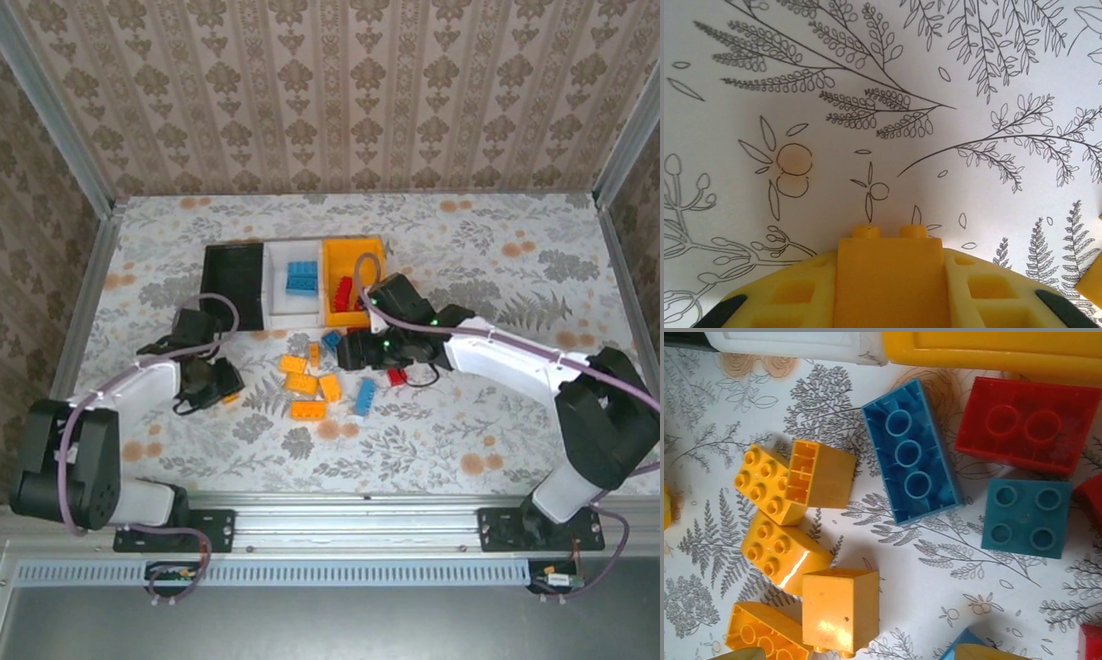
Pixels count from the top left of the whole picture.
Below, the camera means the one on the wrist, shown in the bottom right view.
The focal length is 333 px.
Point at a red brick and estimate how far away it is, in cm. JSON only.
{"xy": [1028, 421], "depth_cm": 13.4}
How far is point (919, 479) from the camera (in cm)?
16.1
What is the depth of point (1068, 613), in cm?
14.8
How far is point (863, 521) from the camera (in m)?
0.195
